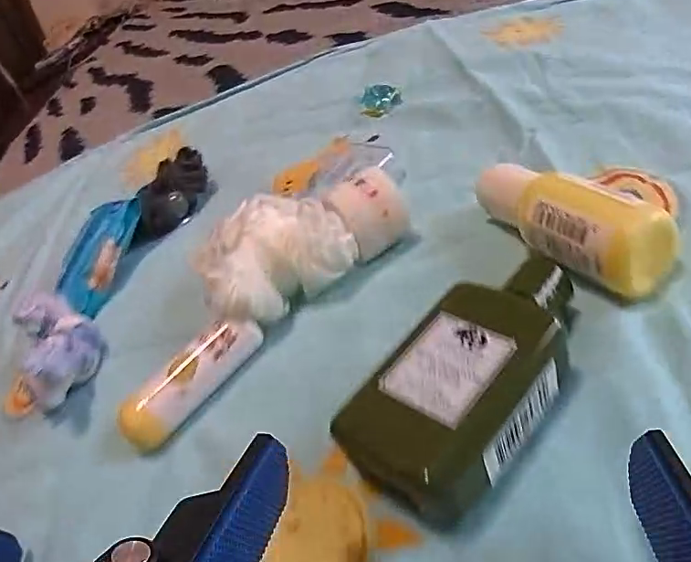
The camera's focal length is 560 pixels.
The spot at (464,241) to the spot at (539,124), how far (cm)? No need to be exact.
Roughly 9 cm.
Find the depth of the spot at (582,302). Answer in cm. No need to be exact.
Roughly 18 cm.
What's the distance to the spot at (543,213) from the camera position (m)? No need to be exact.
Its depth is about 0.18 m.
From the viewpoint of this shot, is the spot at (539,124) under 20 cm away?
no
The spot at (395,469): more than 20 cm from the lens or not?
no
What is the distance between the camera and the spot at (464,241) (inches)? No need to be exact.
Roughly 9 in.
